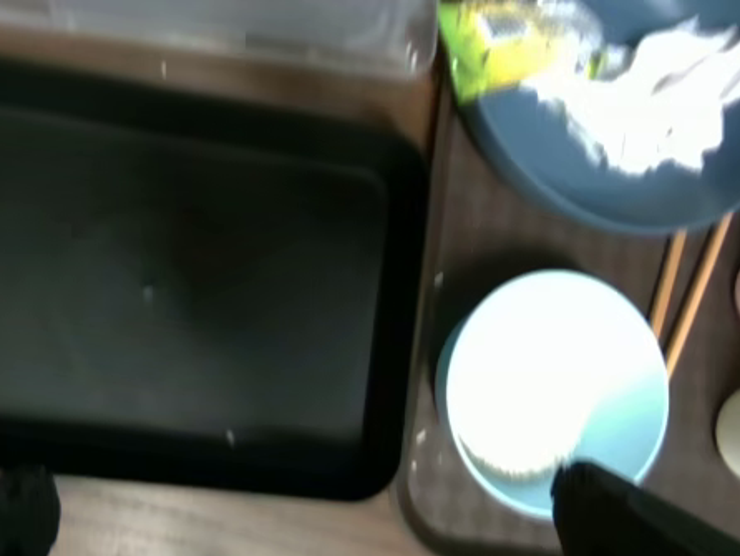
fingertip advance needed to reach the white tissue (cm): 26
forward distance from the jaw tips along the approach axis to the black tray seen at (116, 281) (cm): 19
Up/down (gripper camera) from the tool axis to the white tissue: up
L/R offset from the gripper to the bowl seen at (555, 331) (cm): 15 to the right
